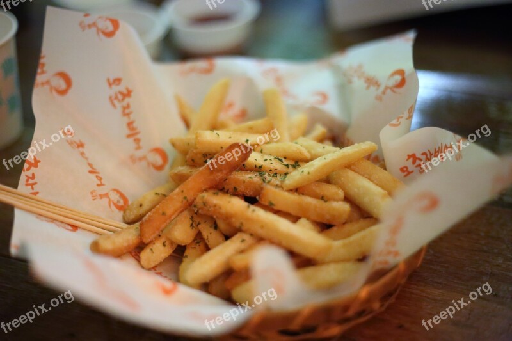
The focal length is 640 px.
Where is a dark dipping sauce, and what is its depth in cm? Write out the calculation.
Location: (211, 18)
Edge pixels: (190, 21), (233, 15)
Size in the image = √((233 − 190)² + (21 − 15)²) = 43 px
True size ≈ 4.5 cm
Distance from the camera = focal length × true size ÷ size in the image = 640 × 4.5 ÷ 43 = 67.0 cm
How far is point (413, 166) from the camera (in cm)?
39.3
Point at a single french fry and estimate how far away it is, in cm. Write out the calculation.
Location: (264, 224)
Edge pixels: (198, 197), (329, 251)
Size in the image = √((329 − 198)² + (251 − 197)²) = 142 px
True size ≈ 7.5 cm
Distance from the camera = focal length × true size ÷ size in the image = 640 × 7.5 ÷ 142 = 33.8 cm
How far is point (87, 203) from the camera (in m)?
0.408
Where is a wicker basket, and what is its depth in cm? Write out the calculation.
Location: (331, 310)
Edge pixels: (223, 339), (421, 260)
Size in the image = √((421 − 223)² + (339 − 260)²) = 213 px
True size ≈ 10.3 cm
Distance from the camera = focal length × true size ÷ size in the image = 640 × 10.3 ÷ 213 = 30.9 cm
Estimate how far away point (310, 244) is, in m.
0.332
